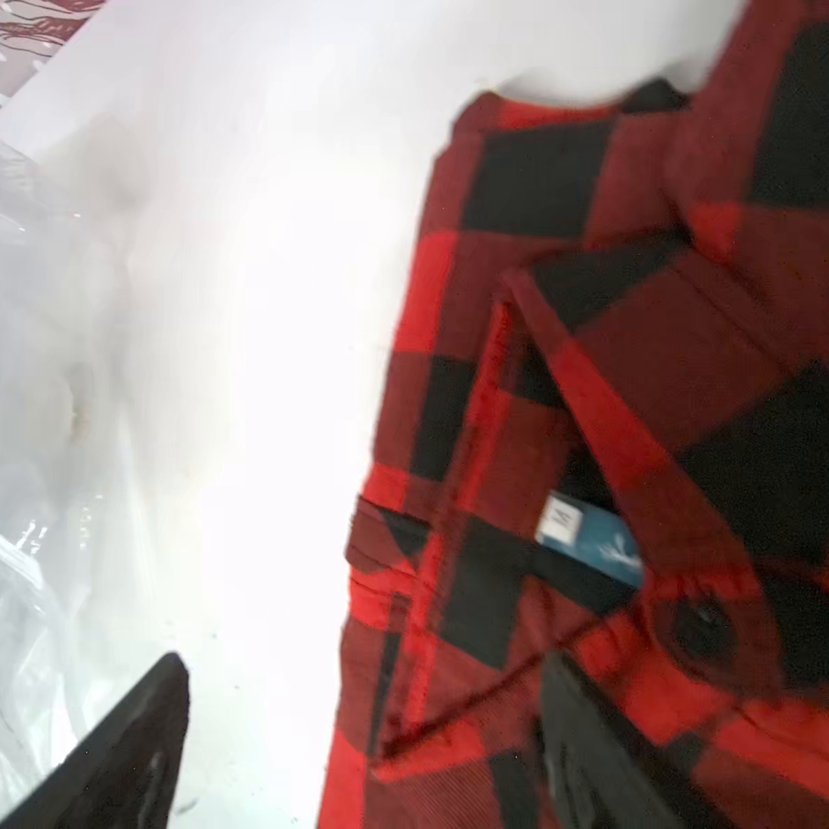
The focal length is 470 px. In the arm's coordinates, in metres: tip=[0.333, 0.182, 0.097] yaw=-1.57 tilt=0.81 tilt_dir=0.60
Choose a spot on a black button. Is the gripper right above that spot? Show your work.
Black button: at (704, 631)
Where the gripper would land: (457, 614)
Offset right in the picture ≈ 0.063 m
Offset up in the picture ≈ 0.004 m
Picture right, in the arm's axes = (cos(yaw), sin(yaw)) = (cos(-1.57), sin(-1.57)) = (0.001, -1.000)
Picture up, in the arm's axes = (-sin(yaw), cos(yaw)) = (1.000, 0.001)
Move = offset right * picture right + offset up * picture up = 0.063 * (0.001, -1.000) + 0.004 * (1.000, 0.001) = (0.004, -0.063) m
Goal = tip + move = (0.333, 0.182) + (0.004, -0.063) = (0.337, 0.119) m
Distance to move = sqrt(0.004^2 + (-0.063)^2) = 0.063 m
Lined up (within 0.02 m)? 0.063 >= 0.02, so no
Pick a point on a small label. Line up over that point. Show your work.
Small label: at (561, 519)
Where the gripper would land: (457, 614)
Offset right in the picture ≈ 0.032 m
Offset up in the picture ≈ 0.028 m
Picture right, in the arm's axes = (cos(yaw), sin(yaw)) = (cos(-1.57), sin(-1.57)) = (0.001, -1.000)
Picture up, in the arm's axes = (-sin(yaw), cos(yaw)) = (1.000, 0.001)
Move = offset right * picture right + offset up * picture up = 0.032 * (0.001, -1.000) + 0.028 * (1.000, 0.001) = (0.028, -0.032) m
Goal = tip + move = (0.333, 0.182) + (0.028, -0.032) = (0.361, 0.150) m
Distance to move = sqrt(0.028^2 + (-0.032)^2) = 0.043 m
Lined up before moving (within 0.02 m)? 0.043 >= 0.02, so no
